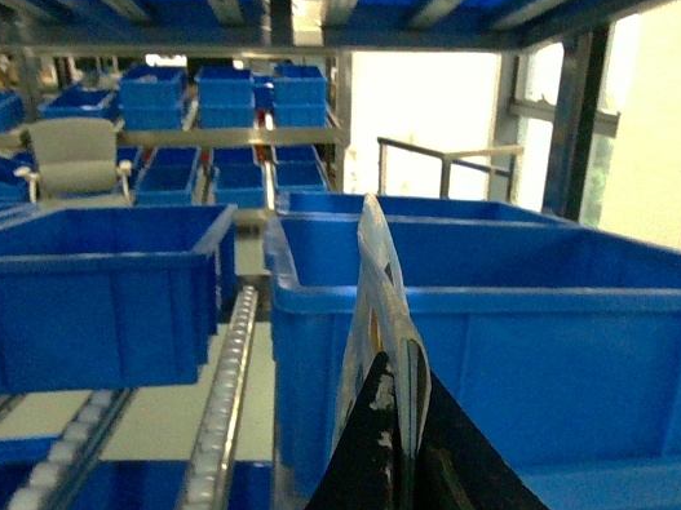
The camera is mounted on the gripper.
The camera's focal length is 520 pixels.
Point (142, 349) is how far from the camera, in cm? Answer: 62.3cm
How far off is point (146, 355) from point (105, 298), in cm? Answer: 8.5cm
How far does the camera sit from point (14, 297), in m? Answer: 0.580m
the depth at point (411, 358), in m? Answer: 0.082m
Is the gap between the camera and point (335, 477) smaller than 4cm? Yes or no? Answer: no
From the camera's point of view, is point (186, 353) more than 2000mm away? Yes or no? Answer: no
